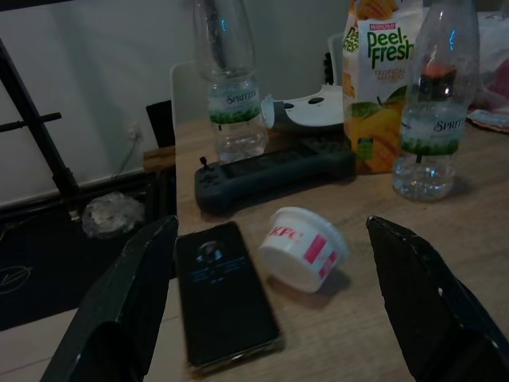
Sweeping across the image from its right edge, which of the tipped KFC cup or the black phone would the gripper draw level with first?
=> the tipped KFC cup
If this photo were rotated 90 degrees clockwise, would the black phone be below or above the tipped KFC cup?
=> above
